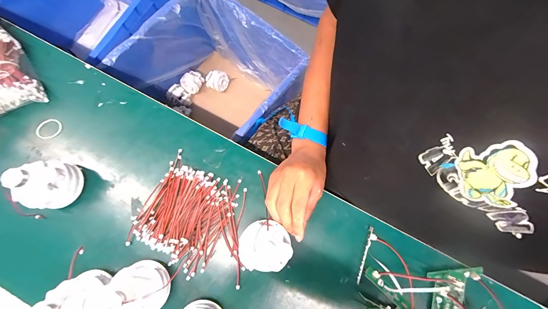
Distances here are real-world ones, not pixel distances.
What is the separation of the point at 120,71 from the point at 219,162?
1.602 feet

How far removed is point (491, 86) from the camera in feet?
0.495

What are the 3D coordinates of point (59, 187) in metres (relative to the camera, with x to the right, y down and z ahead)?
(-0.307, 0.047, 0.351)

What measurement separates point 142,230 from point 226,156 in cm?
16.4

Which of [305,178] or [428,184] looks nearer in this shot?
[428,184]

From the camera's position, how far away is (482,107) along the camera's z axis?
159 mm

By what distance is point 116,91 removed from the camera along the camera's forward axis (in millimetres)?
422

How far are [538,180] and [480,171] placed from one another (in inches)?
1.13

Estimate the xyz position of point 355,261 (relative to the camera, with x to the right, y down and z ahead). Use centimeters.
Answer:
(12.5, 16.3, 37.3)

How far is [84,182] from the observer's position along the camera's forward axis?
1.263 feet

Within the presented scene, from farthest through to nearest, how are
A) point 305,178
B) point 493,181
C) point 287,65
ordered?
point 287,65
point 305,178
point 493,181

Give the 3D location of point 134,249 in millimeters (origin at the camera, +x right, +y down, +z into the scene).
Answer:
(-208, 142, 366)

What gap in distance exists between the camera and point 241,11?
672 mm

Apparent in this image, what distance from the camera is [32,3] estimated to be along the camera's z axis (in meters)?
0.815

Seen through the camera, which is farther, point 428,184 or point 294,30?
point 294,30

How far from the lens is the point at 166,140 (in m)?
0.406

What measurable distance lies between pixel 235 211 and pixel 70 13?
1097 millimetres

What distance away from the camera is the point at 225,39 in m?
0.824

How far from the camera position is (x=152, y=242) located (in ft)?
1.115

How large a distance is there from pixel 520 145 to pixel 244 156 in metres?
0.324

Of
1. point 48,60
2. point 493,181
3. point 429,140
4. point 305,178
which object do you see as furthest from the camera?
point 48,60

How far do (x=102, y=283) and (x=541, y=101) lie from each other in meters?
0.451

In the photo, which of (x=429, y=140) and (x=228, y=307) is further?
(x=228, y=307)
